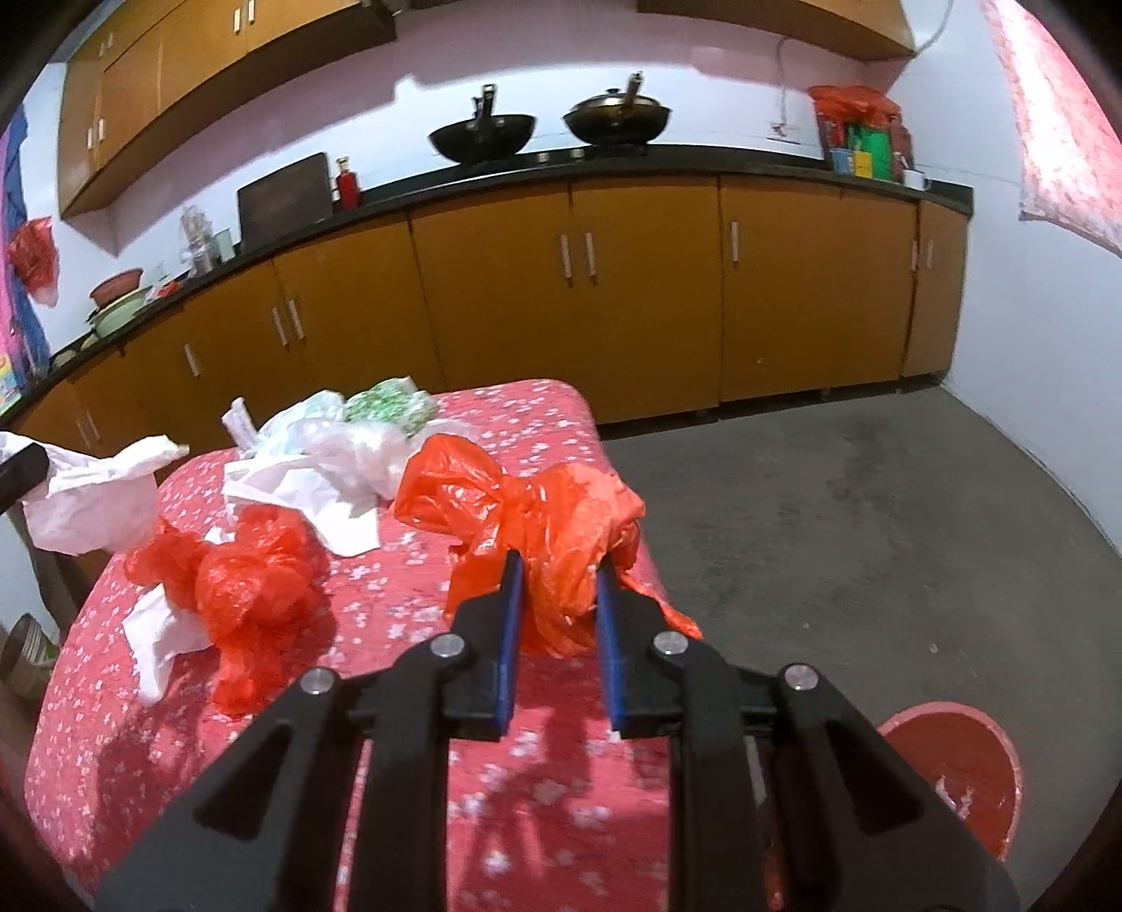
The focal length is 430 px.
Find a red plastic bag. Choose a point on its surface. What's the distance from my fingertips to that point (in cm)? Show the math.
Where the fingertips would meet: at (562, 576), depth ≈ 12.9 cm
Red plastic bag: at (570, 514), depth ≈ 11.6 cm
Ahead = object depth − fingertip depth = 11.6 − 12.9 = -1.3 cm
Right of the fingertips ≈ 0.2 cm
Down from the fingertips ≈ -2.1 cm
Straight-line distance = √(ahead² + right² + down²) = √((-1.3)² + 0.2² + (-2.1)²) = 2.5 cm
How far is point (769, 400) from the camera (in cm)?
129.2
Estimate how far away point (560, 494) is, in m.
0.122
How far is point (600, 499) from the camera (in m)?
0.119
